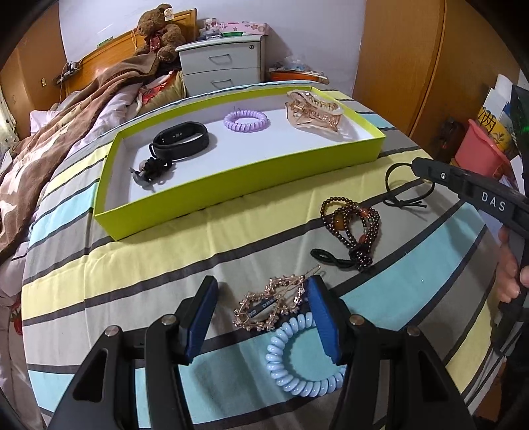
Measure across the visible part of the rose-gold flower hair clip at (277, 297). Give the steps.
True span ≈ 2.3 cm
Edges: (268, 282), (288, 314)
Apparent span = √((288 - 268)² + (314 - 282)²) = 38 px
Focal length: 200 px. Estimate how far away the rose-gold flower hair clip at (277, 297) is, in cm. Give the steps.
Depth = focal length · true span / apparent span = 200 · 2.3 / 38 = 12.1 cm
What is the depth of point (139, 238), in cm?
14.2
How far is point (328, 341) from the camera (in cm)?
7.5
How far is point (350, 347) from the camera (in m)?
0.064
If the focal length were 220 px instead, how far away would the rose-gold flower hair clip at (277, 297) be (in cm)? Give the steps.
Depth = focal length · true span / apparent span = 220 · 2.3 / 38 = 13.3 cm
